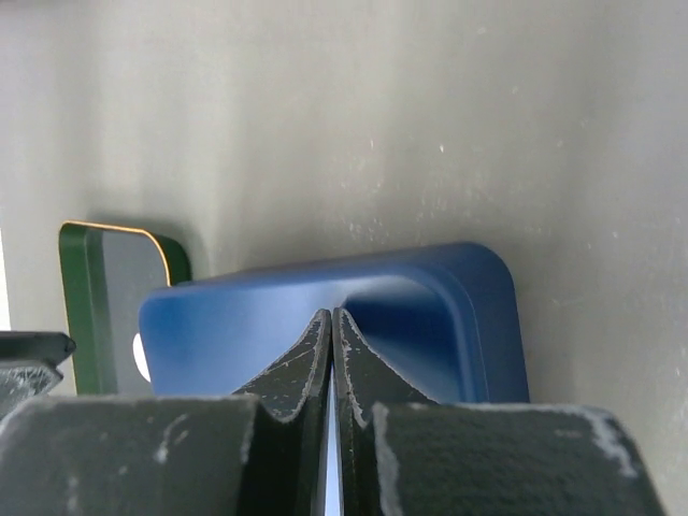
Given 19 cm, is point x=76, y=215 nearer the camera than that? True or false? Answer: False.
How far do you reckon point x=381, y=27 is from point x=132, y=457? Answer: 0.208 m.
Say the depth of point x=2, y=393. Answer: 0.191 m.
